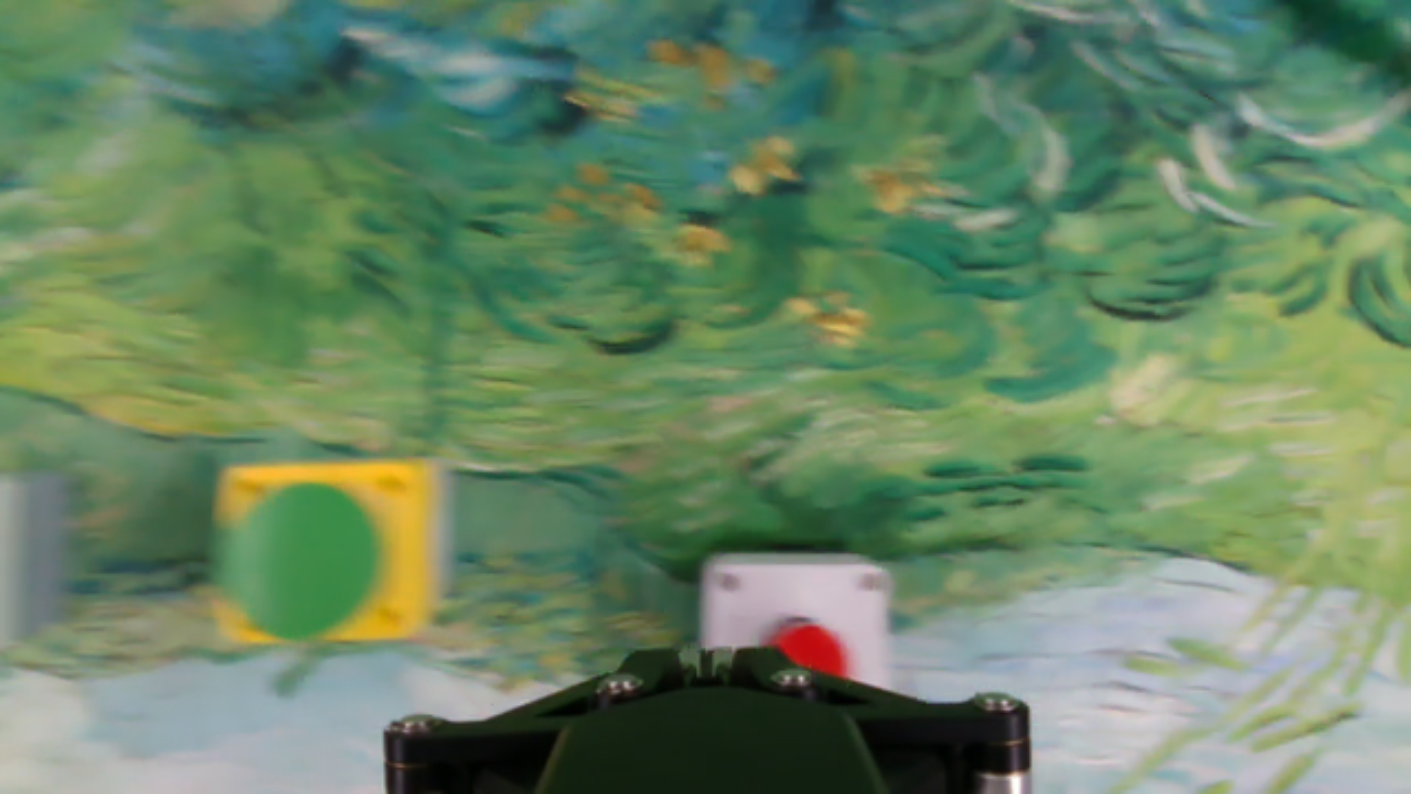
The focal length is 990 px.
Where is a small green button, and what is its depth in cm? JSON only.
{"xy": [296, 563], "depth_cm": 37.3}
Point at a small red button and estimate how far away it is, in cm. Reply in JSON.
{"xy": [805, 640], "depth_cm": 37.4}
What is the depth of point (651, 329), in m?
0.45
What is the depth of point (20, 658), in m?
0.43
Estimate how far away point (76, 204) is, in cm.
43.2
